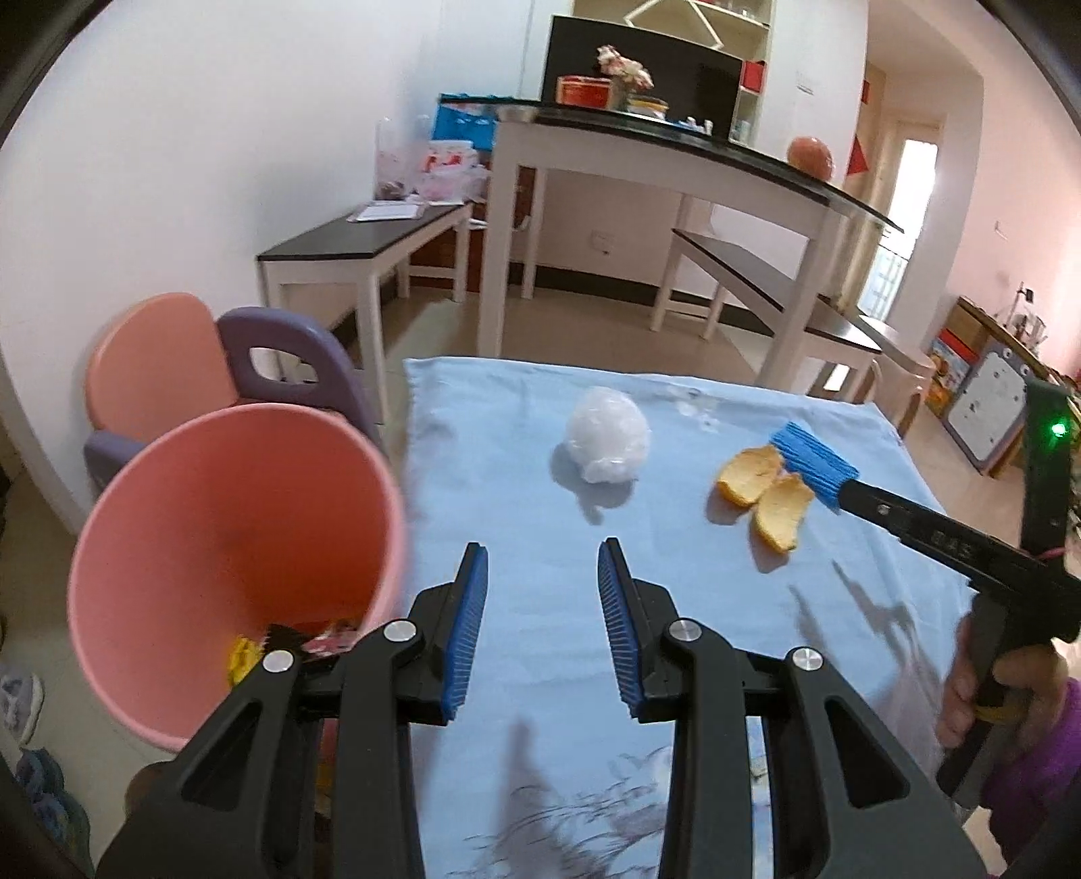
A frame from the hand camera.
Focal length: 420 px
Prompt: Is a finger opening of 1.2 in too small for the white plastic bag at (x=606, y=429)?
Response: yes

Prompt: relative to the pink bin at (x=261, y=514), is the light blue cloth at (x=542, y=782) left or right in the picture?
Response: right

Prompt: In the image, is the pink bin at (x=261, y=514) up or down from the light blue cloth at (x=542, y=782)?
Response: up

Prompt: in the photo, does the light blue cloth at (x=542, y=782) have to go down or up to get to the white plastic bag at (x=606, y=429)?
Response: up

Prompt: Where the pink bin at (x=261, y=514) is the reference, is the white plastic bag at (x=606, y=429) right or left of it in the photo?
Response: right

